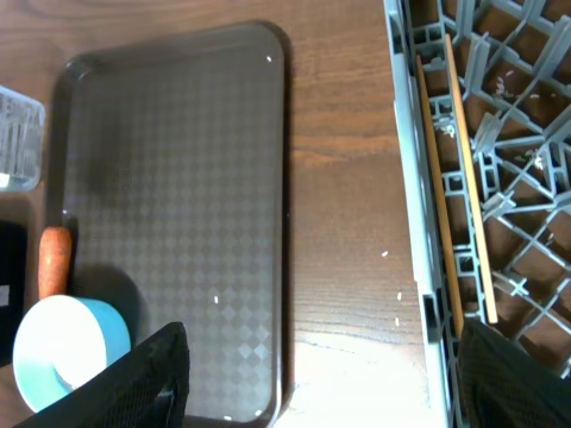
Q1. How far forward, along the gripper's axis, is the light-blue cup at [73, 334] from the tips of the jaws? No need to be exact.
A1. about 25 cm

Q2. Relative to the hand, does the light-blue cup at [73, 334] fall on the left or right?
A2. left

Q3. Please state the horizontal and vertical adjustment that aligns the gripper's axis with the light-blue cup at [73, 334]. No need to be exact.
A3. 28 cm to the left, then 22 cm down

